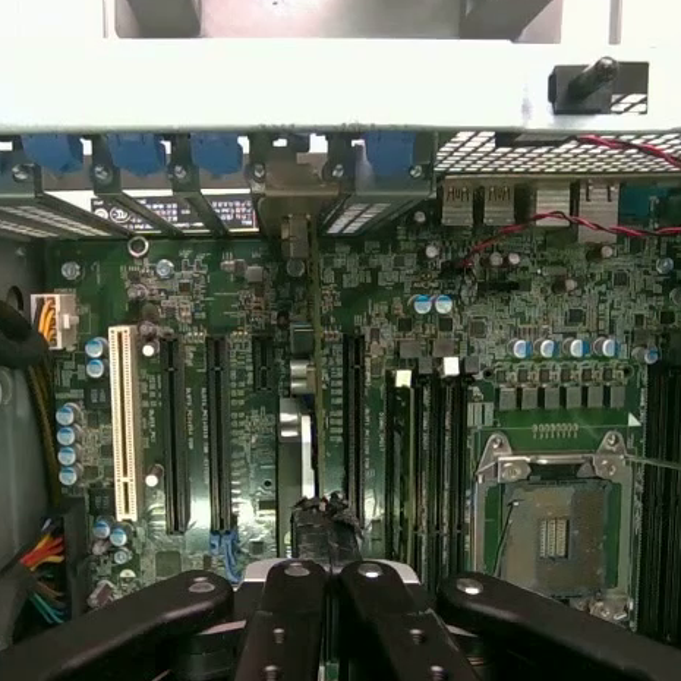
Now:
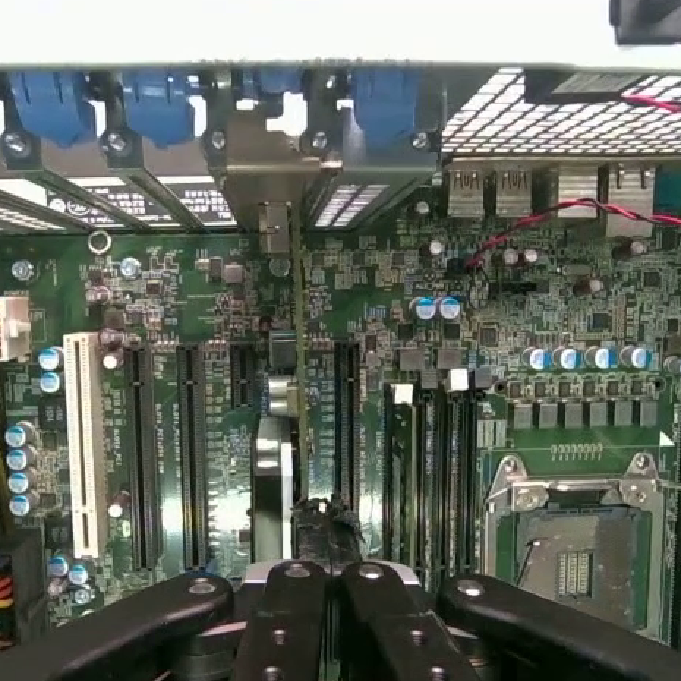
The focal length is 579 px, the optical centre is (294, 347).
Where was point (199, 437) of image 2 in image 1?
[225, 417]
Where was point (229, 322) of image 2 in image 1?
[250, 317]
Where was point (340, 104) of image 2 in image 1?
[354, 143]
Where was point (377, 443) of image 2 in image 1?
[379, 422]
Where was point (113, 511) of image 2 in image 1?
[149, 481]
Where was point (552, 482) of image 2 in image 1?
[533, 457]
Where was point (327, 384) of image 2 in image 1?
[336, 370]
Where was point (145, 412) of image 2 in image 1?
[178, 395]
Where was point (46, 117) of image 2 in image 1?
[131, 155]
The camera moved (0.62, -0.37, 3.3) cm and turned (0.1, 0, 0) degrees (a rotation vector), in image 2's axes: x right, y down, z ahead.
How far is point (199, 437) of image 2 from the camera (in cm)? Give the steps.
Match in image 1: (225, 417)
Lens distortion: small
Without the rotation = (225, 417) rotated by (-0.1, 0, 0) degrees = (225, 418)
Shift in x = 225 - 199 = 26 px
Pixels from centre = 225 - 294 = -69 px
Depth = (focal length * move right - pixels from centre * move ahead) / shift = (579 * 0.62 - (-69) * 3.3) / 26 = (358.98 - (-227.7)) / 26 = 586.68 / 26 = 22.6 cm
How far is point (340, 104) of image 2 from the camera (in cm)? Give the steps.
Match in image 1: (354, 143)
Lens distortion: small
Without the rotation = (354, 143) rotated by (-0.1, 0, 0) degrees = (354, 144)
Shift in y = 144 - 104 = 40 px
Pixels from centre = 144 - 347 = -203 px
Depth = (focal length * move down - pixels from centre * move ahead) / shift = (579 * (-0.37) - (-203) * 3.3) / 40 = (-214.23 - (-669.9)) / 40 = 455.67 / 40 = 11.4 cm
